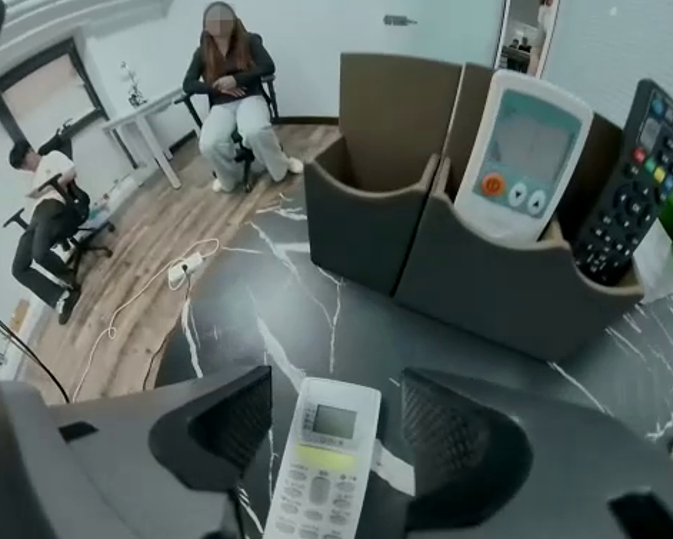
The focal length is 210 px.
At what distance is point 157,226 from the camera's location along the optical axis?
1.415 m

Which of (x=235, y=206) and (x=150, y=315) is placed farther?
(x=235, y=206)

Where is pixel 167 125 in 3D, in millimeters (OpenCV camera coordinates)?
(-2000, -1715, 1879)

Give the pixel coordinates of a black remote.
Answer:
(635, 180)

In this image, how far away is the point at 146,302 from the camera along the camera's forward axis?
1.061m

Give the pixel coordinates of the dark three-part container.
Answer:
(480,283)

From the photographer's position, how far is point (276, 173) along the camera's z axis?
1445 millimetres

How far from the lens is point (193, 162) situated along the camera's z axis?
1.917 meters

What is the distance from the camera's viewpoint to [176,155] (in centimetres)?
208.6

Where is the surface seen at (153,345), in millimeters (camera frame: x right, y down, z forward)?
(-982, 414, 924)

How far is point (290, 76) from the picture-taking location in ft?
5.613

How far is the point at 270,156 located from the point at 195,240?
2.500 ft

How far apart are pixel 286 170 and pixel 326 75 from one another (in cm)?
110.2

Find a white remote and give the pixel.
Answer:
(320, 473)

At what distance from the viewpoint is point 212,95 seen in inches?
42.20

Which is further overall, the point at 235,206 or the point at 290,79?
the point at 290,79

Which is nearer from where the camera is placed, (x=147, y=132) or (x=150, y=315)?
(x=150, y=315)

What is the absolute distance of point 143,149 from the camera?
1724mm

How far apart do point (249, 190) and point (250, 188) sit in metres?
0.041

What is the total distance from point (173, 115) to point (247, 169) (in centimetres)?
171.1
